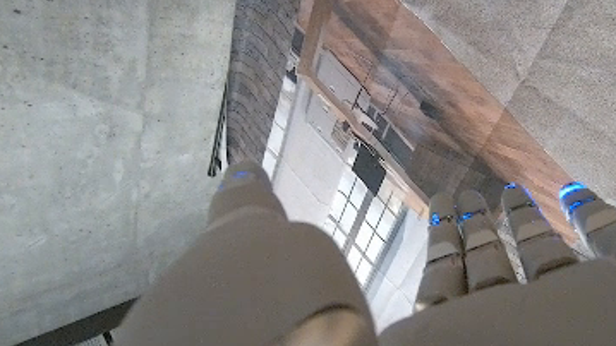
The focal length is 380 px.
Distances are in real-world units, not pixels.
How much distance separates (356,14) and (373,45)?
2.41 inches

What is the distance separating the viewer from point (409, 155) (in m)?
0.613

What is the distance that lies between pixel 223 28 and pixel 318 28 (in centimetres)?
46.0

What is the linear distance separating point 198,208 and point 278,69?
78.0cm

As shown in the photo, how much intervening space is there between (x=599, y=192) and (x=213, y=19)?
3.245ft

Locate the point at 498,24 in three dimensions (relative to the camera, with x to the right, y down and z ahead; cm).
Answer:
(24.9, -17.9, 46.4)

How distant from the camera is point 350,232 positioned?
29.81 inches

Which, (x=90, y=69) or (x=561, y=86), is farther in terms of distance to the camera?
(x=90, y=69)

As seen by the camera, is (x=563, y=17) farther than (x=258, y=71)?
No

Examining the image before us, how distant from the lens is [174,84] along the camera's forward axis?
1144 mm

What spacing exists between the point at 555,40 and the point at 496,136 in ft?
0.425

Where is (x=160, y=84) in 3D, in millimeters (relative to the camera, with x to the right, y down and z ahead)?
(-372, -212, 1125)

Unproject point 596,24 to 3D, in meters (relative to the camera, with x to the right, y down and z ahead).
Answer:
(0.321, -0.155, 0.375)

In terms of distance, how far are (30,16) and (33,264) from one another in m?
0.666

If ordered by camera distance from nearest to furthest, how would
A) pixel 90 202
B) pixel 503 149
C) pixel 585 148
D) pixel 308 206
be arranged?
pixel 585 148 < pixel 503 149 < pixel 308 206 < pixel 90 202

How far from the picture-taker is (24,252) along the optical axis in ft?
3.966

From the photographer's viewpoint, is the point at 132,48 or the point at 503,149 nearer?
the point at 503,149

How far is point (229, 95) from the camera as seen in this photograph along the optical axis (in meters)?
1.048

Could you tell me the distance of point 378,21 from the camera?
0.625m

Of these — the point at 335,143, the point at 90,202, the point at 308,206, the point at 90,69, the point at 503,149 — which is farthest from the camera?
the point at 90,202

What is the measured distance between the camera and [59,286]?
1.346 meters

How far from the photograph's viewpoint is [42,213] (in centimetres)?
116.5

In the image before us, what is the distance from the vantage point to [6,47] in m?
0.905
